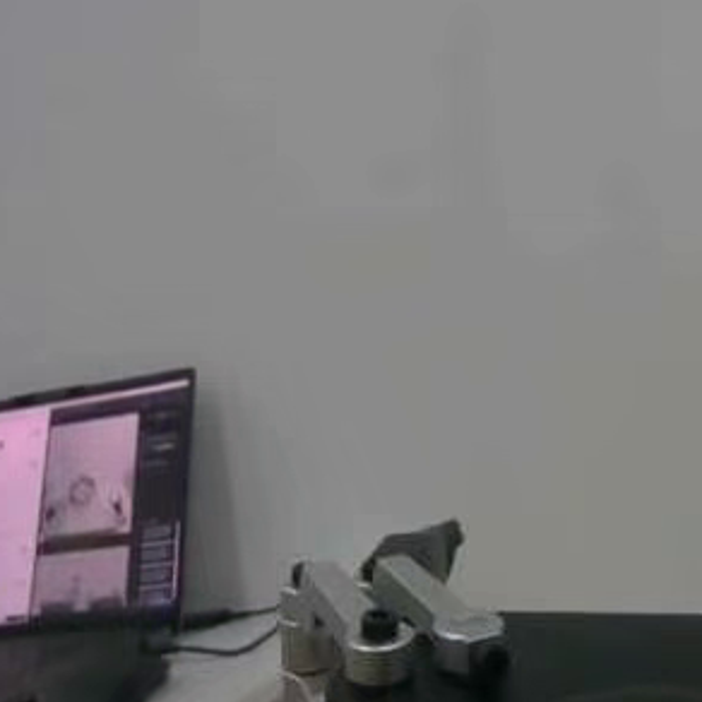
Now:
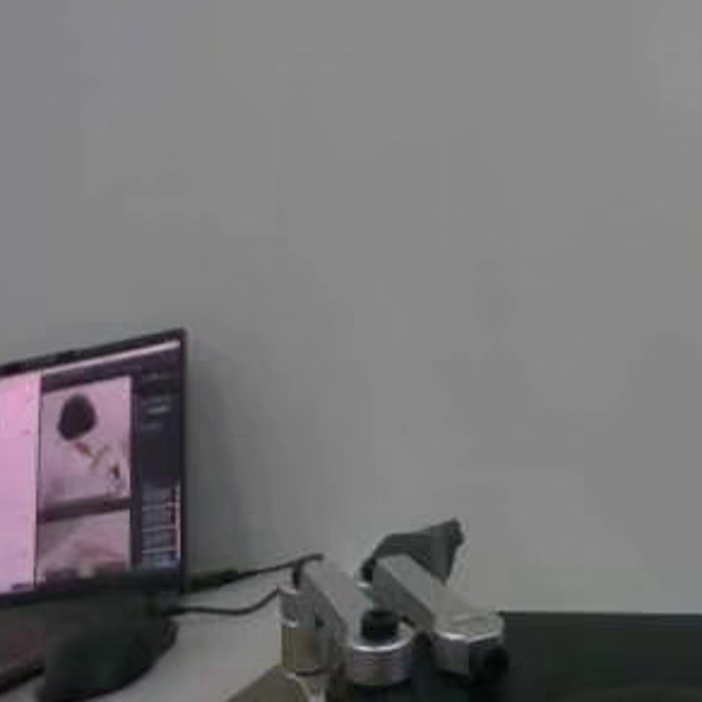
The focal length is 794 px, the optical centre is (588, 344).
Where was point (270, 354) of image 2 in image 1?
[277, 396]
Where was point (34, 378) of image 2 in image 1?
[44, 411]
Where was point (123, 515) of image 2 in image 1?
[122, 551]
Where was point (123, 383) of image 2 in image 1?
[131, 419]
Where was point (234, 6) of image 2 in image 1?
[263, 61]
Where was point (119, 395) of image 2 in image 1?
[126, 431]
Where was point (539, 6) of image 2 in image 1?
[555, 73]
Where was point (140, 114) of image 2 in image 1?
[166, 159]
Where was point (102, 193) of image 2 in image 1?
[124, 233]
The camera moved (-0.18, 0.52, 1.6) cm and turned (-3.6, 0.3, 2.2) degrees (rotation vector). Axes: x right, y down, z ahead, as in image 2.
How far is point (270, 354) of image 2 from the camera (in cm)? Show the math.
Match in image 1: (277, 396)
Lens distortion: small
Corrected for the turn = (277, 396) rotated by (3.6, -0.3, -2.2) degrees = (274, 358)
Parallax in x = 274 − 270 = 4 px, too small to triangulate
Depth ≈ 79.9 cm
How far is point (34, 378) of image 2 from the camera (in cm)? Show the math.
Match in image 1: (44, 411)
Lens distortion: small
Corrected for the turn = (44, 411) rotated by (3.6, -0.3, -2.2) degrees = (42, 382)
Parallax in x = 42 − 34 = 8 px, too small to triangulate
Depth ≈ 83.8 cm
